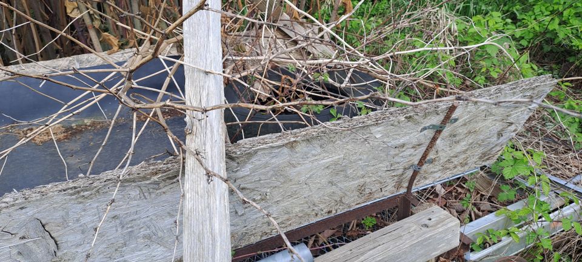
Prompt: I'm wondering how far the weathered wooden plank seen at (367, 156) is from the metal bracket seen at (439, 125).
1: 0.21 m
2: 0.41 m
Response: 1

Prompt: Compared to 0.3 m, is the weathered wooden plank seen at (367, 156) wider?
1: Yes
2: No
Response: 2

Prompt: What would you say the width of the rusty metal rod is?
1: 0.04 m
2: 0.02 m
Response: 2

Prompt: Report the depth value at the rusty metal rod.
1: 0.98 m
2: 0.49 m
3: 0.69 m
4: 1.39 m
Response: 4

